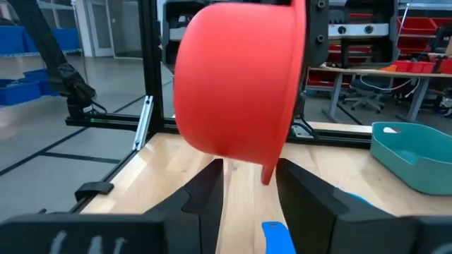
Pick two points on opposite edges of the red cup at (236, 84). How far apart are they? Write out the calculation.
Actual span ≈ 4.7 cm
Endpoints: (175, 74), (296, 94)
Span in the image = √((296 − 175)² + (94 − 74)²) = 123 px
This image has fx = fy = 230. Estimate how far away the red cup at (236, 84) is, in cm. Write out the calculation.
Depth = focal length × actual span ÷ span in the image = 230 × 4.7 ÷ 123 = 8.8 cm
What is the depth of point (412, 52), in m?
3.46
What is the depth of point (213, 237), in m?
0.08
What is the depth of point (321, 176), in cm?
47.1
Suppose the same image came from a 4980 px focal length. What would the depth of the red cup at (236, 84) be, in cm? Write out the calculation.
Depth = focal length × actual span ÷ span in the image = 4980 × 4.7 ÷ 123 = 190.3 cm
